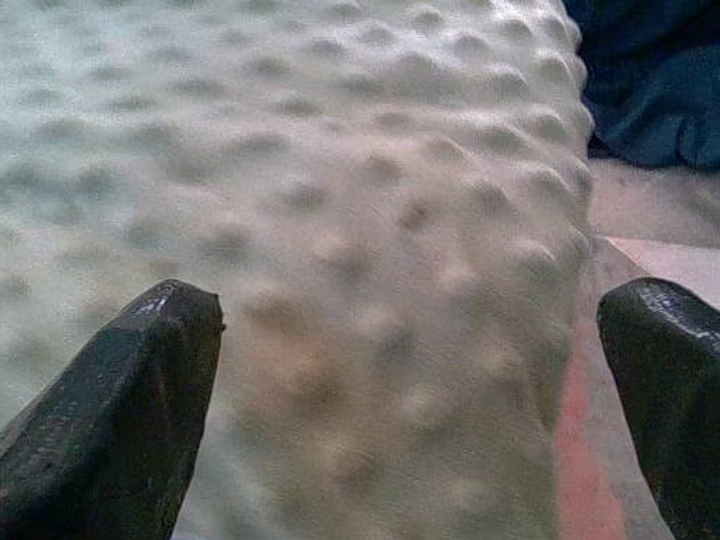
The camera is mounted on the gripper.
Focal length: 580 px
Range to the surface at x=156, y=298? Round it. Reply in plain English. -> I'd say 9 centimetres.
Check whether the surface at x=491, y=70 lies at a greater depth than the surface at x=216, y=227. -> Yes
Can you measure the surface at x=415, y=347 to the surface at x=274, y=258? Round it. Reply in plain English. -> Somewhere around 4 centimetres.
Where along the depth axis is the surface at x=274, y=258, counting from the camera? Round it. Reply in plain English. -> Depth: 13 centimetres.
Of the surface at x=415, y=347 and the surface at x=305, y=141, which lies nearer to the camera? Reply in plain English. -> The nearer one is the surface at x=415, y=347.
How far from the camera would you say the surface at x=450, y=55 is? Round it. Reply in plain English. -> Estimated at 17 centimetres.
